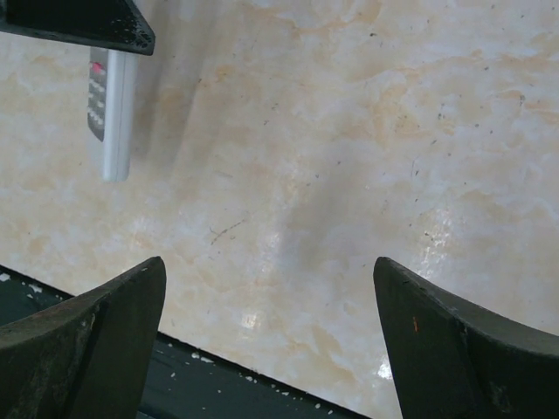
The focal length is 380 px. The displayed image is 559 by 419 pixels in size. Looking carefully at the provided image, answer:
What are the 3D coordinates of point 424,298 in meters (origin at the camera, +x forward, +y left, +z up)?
(0.101, -0.039, -0.024)

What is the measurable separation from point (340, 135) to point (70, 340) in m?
0.23

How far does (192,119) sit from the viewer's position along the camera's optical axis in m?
0.29

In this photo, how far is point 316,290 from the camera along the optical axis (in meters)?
0.28

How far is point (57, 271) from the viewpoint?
31.6 cm

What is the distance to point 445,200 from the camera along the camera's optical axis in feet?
0.85

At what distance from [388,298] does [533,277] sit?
0.18 metres

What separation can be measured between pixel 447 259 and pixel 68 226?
297 mm

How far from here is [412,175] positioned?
262 millimetres

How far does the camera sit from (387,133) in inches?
10.37

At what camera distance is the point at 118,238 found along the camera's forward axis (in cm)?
30.5

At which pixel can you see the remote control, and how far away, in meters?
(110, 113), 0.221 meters

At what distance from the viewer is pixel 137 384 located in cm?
11.6

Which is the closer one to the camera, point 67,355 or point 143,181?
point 67,355

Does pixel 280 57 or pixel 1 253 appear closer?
pixel 280 57

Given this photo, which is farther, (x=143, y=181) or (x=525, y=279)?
(x=143, y=181)

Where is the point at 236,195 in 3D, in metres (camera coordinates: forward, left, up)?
(0.285, 0.033, 0.011)

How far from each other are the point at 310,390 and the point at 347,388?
0.090ft
